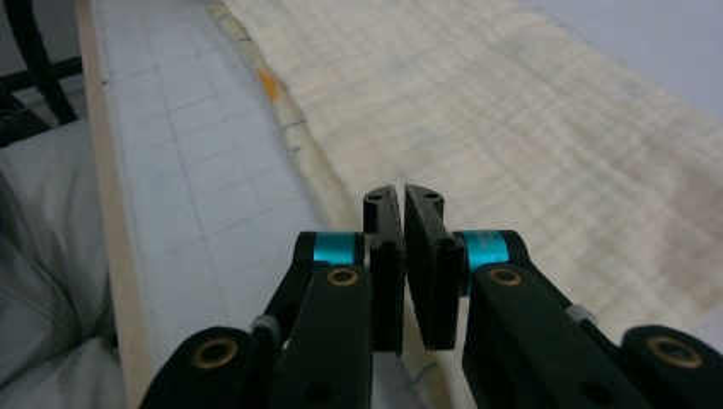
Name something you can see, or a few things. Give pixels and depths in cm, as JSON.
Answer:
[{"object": "cloth", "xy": [514, 111], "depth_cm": 17.5}]

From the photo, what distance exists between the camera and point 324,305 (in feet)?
0.201

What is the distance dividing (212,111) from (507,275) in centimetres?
16.4

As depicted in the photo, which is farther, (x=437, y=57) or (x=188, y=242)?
(x=437, y=57)

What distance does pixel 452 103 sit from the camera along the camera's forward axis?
179mm

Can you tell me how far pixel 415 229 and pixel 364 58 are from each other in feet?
0.462

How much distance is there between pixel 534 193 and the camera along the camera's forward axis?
0.149 m

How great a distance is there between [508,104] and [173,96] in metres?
0.170

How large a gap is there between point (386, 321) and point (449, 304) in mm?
14

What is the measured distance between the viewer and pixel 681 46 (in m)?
0.196

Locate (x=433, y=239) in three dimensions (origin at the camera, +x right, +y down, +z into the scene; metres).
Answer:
(0.016, 0.007, 0.079)

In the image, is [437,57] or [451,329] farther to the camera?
[437,57]

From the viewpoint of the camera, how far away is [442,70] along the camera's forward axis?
0.193 m

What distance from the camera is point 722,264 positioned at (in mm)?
128

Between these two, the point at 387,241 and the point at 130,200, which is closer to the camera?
the point at 387,241

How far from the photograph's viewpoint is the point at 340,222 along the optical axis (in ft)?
0.476

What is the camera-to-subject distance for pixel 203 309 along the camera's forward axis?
128 millimetres

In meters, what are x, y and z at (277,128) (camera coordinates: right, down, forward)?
(-0.039, -0.036, 0.175)
